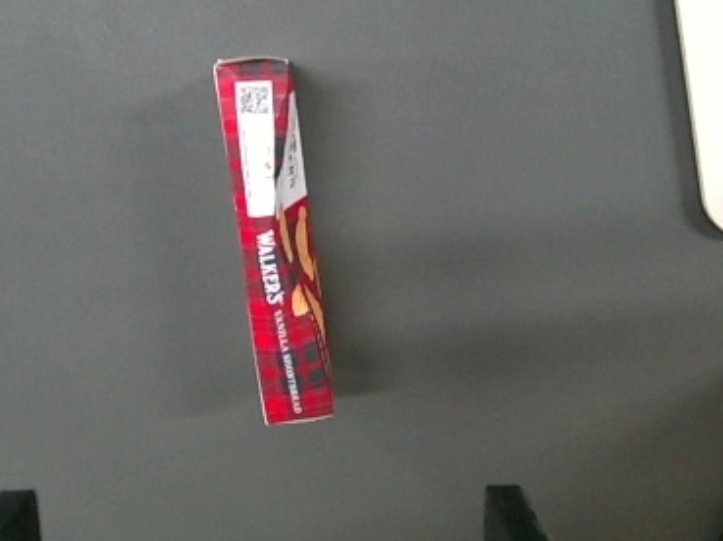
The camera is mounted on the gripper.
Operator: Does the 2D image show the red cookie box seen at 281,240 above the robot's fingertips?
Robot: Yes.
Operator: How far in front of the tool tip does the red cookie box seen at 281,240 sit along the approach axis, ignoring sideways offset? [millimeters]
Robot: 270 mm more.
